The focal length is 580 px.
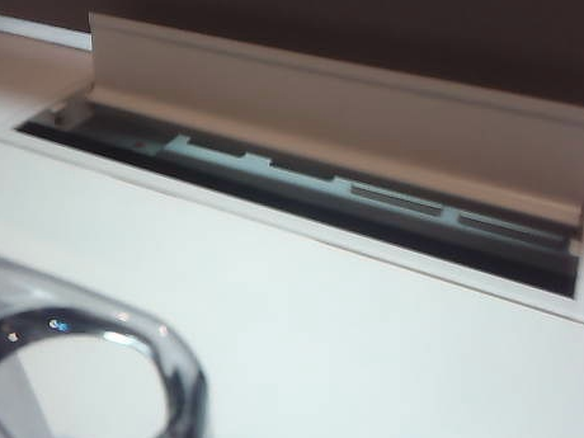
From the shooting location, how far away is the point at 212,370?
0.245 metres

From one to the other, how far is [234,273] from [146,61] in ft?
0.736

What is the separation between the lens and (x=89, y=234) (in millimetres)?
319

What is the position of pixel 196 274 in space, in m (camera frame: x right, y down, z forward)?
(-0.049, 0.029, 0.294)

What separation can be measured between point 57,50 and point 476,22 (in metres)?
0.377

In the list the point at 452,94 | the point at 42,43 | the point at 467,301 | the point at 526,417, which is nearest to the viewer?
the point at 526,417

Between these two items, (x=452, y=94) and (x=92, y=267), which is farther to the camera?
(x=452, y=94)

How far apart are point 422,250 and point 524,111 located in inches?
4.07

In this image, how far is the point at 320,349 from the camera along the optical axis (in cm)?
25.5

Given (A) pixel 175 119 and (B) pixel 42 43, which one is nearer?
(A) pixel 175 119

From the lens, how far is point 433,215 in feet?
1.120

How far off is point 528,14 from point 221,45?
0.194 m

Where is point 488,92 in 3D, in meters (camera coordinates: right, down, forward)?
(0.113, -0.073, 0.346)

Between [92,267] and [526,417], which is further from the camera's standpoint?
[92,267]

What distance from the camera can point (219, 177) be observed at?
0.370 m

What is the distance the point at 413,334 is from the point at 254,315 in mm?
74

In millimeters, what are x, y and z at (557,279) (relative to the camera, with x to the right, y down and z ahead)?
(134, 31, 297)

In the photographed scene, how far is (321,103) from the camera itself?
0.390 m

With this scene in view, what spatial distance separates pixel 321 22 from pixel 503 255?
0.647 feet

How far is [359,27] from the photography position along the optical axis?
0.389 meters

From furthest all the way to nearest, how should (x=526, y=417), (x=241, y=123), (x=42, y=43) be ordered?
(x=42, y=43), (x=241, y=123), (x=526, y=417)

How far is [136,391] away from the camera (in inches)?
9.24

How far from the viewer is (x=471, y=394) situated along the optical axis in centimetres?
23.9
